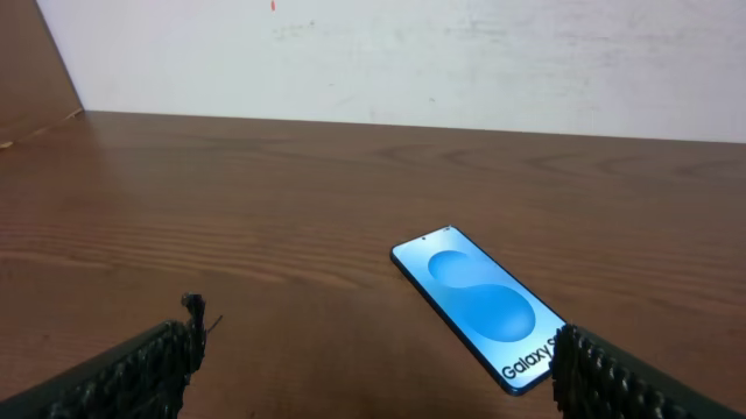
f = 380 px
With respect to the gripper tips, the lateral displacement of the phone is 9.1 centimeters to the right.
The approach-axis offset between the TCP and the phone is 14.5 centimeters.
